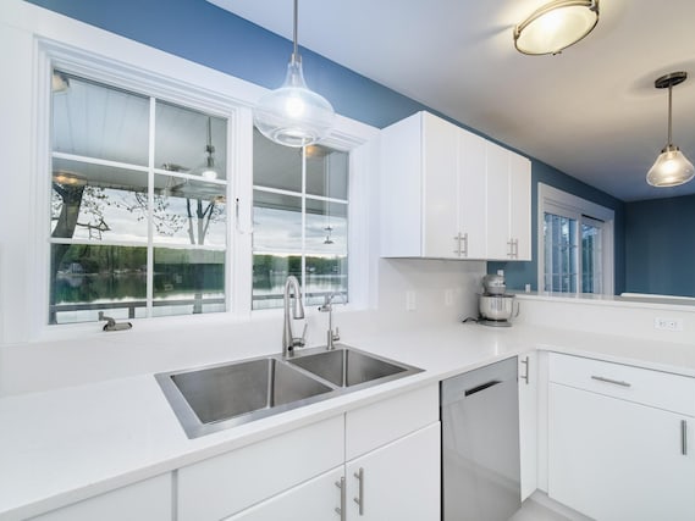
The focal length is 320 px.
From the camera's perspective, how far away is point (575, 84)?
6.72 ft

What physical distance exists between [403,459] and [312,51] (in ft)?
6.44

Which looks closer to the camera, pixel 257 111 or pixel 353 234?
pixel 257 111

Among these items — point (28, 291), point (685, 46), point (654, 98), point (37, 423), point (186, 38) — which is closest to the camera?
point (37, 423)

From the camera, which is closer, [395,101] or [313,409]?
[313,409]

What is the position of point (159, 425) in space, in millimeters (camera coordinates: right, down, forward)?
(-495, 433, 832)

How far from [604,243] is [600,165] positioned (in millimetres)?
1917

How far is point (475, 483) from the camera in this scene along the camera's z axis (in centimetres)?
141

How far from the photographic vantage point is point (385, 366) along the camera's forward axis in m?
1.41

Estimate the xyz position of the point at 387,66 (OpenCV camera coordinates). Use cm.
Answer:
(23, -113, 187)

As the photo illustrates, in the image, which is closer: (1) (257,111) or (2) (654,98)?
(1) (257,111)

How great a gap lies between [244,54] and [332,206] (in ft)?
2.85

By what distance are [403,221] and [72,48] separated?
61.2 inches

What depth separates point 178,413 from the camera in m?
0.90

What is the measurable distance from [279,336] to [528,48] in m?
1.79

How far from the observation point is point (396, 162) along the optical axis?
73.9 inches

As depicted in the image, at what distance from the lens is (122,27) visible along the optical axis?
1185mm

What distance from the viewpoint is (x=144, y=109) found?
1314 millimetres

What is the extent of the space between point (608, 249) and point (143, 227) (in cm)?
608

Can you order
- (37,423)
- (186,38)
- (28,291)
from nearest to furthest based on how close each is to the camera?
(37,423) → (28,291) → (186,38)

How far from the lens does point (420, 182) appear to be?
174 cm

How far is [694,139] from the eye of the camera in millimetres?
2924

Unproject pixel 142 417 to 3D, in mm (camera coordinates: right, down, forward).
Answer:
(-567, 434, 873)
